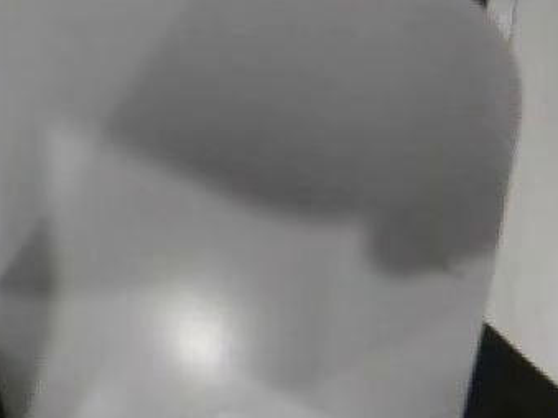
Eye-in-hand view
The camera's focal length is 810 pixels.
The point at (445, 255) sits 9.0 centimeters from the camera.
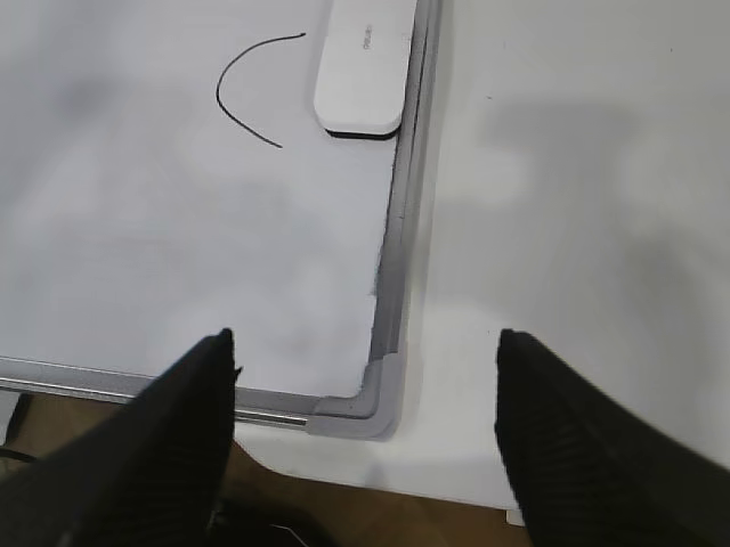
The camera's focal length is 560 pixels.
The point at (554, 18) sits 45.1 centimeters from the camera.
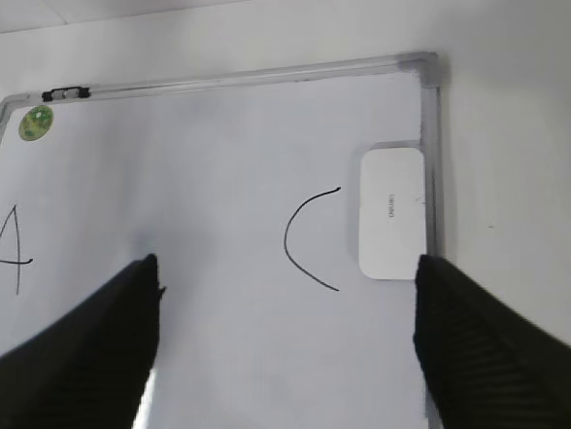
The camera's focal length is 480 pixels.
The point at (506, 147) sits 47.8 centimeters from the camera.
